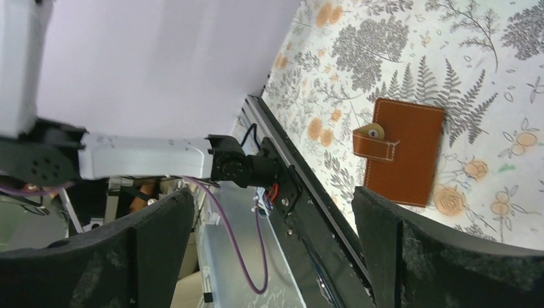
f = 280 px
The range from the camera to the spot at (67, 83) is 620mm.
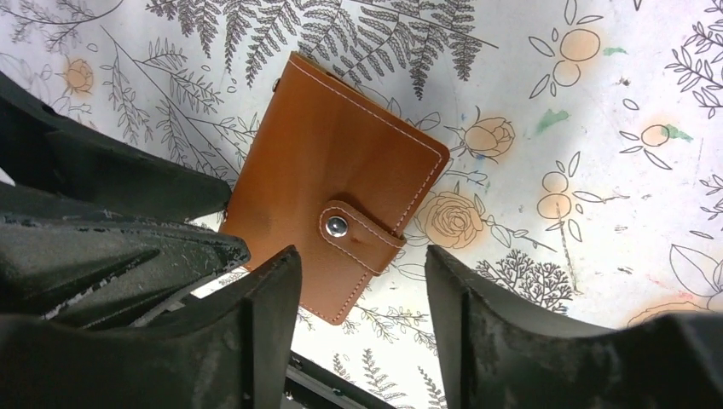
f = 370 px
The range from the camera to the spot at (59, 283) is 119mm.
